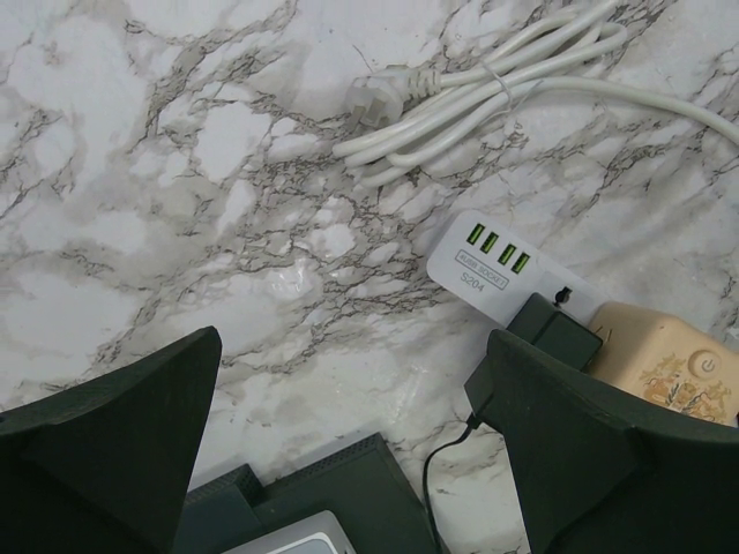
whats closer to the camera point (51, 36) or point (359, 161)
=> Point (359, 161)
Given 6 inches, is point (356, 442) nearer the camera than that?
=> No
Can you estimate how far point (359, 161) is from point (356, 442)?
=> 7.7 inches
What is the distance between the camera and point (559, 180)?
=> 11.2 inches
Please report the distance between the lens and point (595, 189).
=> 11.2 inches
Camera distance of point (185, 125)?
=> 11.9 inches
